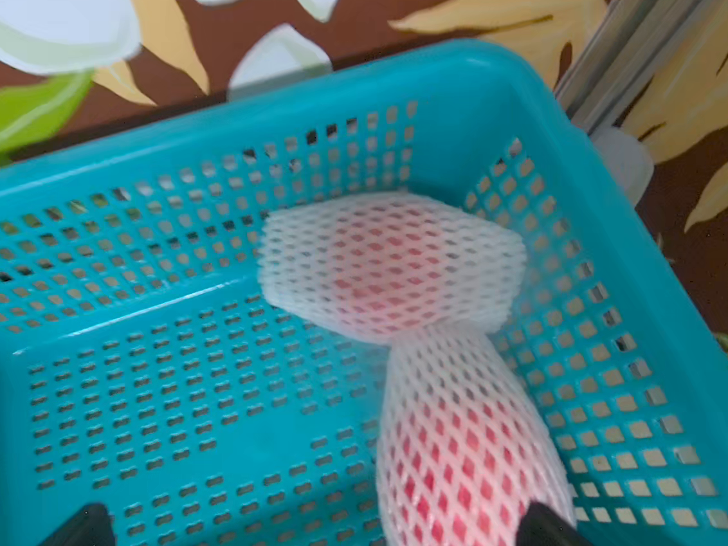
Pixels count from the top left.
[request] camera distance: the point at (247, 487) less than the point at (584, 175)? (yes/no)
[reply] no
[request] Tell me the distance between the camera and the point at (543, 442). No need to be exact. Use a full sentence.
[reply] The point at (543, 442) sits 19 cm from the camera.
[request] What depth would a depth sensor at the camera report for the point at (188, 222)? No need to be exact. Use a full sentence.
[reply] Along the camera's viewing axis, the point at (188, 222) is 22 cm out.
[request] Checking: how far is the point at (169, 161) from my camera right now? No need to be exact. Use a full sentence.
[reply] Measured from the camera, the point at (169, 161) is 19 cm away.
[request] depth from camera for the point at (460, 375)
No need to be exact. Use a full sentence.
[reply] The photo places the point at (460, 375) at a depth of 20 cm.
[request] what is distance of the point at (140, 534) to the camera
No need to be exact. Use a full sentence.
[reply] Looking through the camera, the point at (140, 534) is about 22 cm away.
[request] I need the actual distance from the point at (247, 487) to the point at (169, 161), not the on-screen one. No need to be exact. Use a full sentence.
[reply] Between the point at (247, 487) and the point at (169, 161), the distance is 17 cm.
